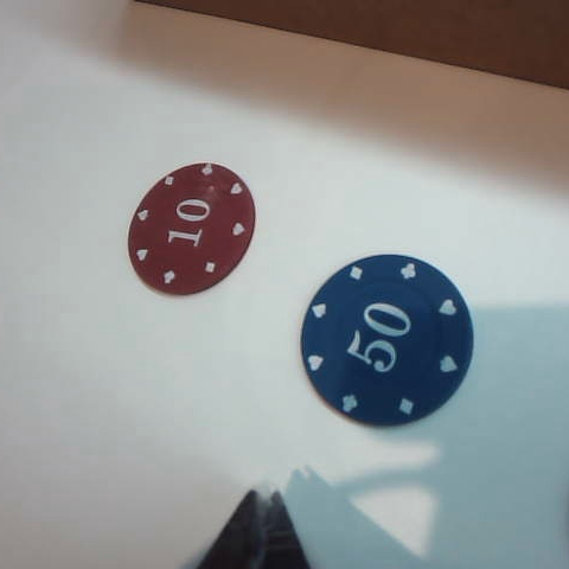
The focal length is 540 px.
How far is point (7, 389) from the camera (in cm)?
15.5
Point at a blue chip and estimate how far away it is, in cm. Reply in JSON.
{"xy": [389, 338], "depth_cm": 12.0}
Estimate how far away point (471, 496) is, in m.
0.11
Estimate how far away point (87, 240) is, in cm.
16.2
